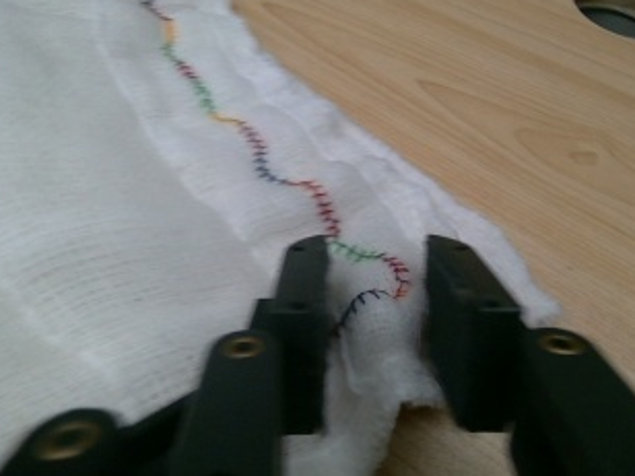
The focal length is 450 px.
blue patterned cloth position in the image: blue patterned cloth not found
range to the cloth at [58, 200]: 4 inches
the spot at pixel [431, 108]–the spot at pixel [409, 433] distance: 4 inches
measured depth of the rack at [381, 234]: no rack visible
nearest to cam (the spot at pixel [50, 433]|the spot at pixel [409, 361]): the spot at pixel [50, 433]
